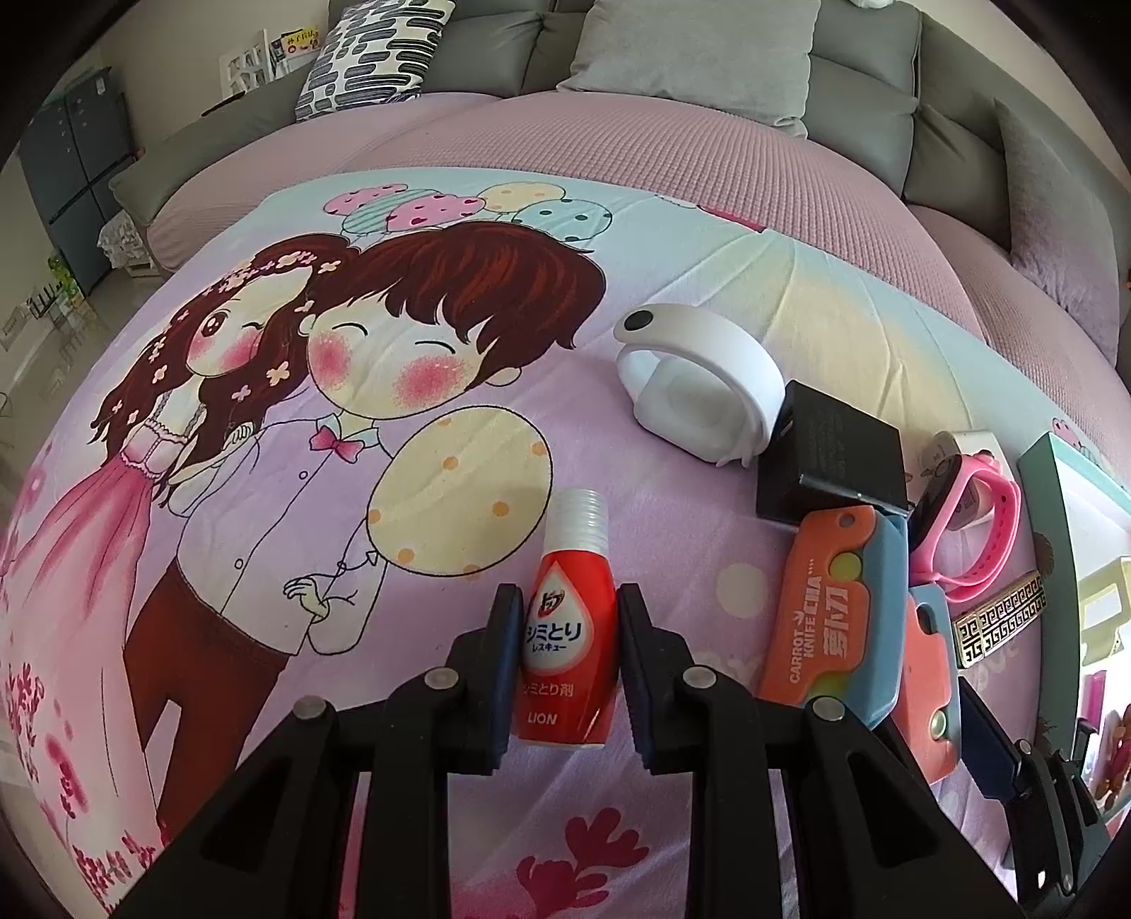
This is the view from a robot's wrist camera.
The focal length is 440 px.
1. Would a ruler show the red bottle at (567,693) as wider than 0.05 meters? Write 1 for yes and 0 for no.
0
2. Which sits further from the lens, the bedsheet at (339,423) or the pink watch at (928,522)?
The bedsheet
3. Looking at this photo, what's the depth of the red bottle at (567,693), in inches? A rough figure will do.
Approximately 4 inches
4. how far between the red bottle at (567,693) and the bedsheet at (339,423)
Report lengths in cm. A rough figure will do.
Approximately 13 centimeters
